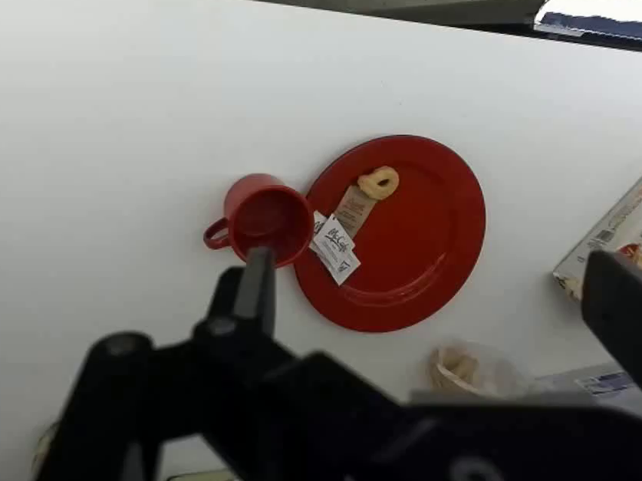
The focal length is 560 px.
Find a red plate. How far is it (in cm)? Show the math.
Location: (424, 240)
Edges: (373, 332), (409, 135)
Size in pixels = √((409 - 373)² + (332 - 135)²) = 200 px
True size ≈ 25.9 cm
Depth = focal length × true size / size in pixels = 560 × 25.9 / 200 = 72.5 cm
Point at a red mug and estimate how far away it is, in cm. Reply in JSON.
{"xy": [270, 221], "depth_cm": 65.8}
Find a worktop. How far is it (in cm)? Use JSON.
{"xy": [58, 125], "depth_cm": 57.2}
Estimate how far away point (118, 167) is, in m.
0.599
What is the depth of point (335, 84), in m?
0.640
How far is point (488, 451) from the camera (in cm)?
7.9
